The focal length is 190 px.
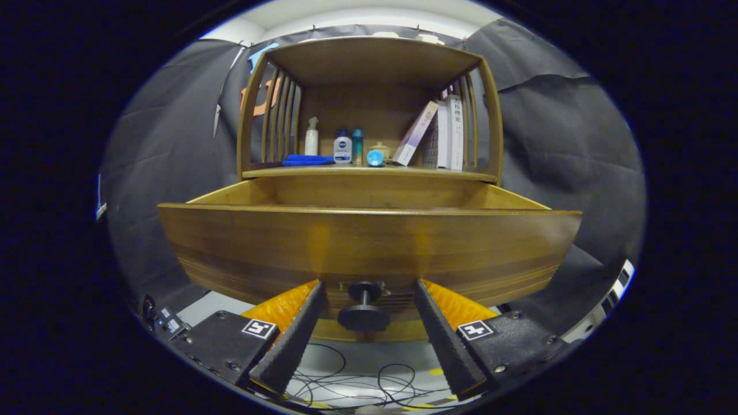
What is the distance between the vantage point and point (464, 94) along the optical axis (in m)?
0.384

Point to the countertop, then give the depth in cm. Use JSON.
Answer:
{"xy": [369, 170], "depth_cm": 31.7}

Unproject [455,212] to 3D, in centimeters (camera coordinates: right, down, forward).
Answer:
(5.7, 0.2, 12.2)

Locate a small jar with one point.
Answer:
[380,148]

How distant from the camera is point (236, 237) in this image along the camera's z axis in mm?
126

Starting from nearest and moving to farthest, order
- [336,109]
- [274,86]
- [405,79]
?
[274,86] → [405,79] → [336,109]

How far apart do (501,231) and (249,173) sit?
1.349 ft

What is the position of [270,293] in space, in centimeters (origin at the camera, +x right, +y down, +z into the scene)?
(-10.4, 9.6, 14.7)

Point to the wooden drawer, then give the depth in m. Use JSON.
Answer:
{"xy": [369, 245], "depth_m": 0.128}

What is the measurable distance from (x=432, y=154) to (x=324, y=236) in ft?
1.676

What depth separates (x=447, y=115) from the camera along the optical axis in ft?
1.466

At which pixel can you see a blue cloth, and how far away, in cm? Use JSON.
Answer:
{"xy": [307, 159], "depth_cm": 49.3}

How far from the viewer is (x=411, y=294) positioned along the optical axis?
14.5cm

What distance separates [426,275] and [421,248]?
32 mm

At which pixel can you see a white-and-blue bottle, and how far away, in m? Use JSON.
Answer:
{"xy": [342, 146], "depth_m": 0.580}

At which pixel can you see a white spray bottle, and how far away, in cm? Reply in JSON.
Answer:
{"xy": [312, 136], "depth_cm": 56.1}

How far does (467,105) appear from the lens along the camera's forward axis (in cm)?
40.1

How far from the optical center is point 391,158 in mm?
605

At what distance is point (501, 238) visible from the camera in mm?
129

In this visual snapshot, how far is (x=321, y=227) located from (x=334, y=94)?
68.0 centimetres

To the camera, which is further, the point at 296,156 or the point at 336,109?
the point at 336,109

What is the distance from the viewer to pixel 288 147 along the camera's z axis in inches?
20.61

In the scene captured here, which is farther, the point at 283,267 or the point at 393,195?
the point at 393,195
